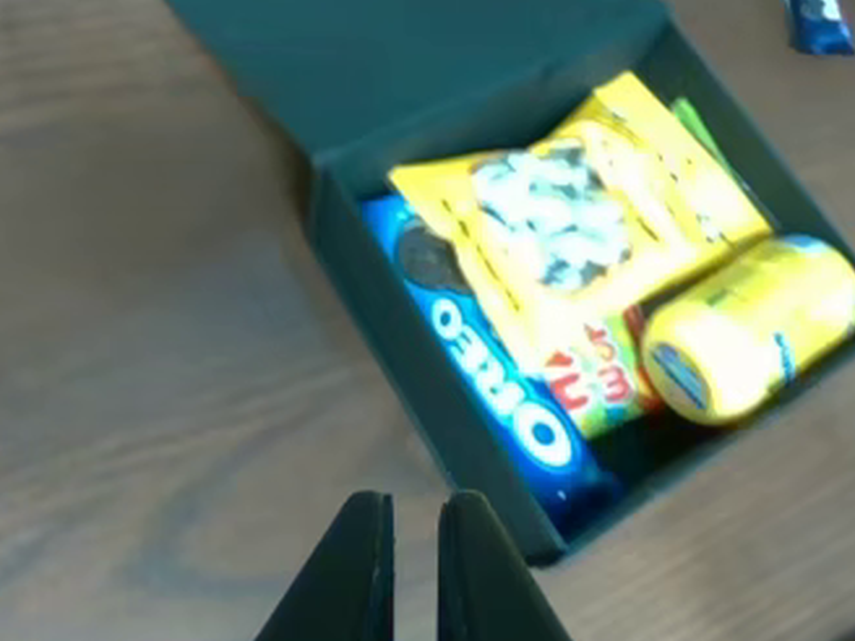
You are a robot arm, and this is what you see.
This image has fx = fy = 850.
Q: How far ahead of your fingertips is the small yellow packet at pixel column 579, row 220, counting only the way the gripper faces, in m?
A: Around 0.291 m.
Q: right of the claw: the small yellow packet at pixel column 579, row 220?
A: Yep.
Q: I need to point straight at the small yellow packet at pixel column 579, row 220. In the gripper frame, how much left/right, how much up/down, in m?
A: 0.080 m right and 0.098 m down.
